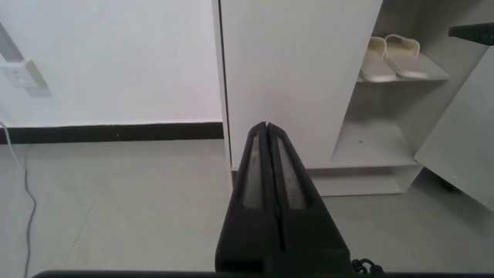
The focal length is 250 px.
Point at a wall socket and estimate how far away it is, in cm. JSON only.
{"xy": [23, 74], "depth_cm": 74.6}
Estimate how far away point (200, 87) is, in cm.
83.3
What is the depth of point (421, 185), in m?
0.84
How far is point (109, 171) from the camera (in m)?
0.86
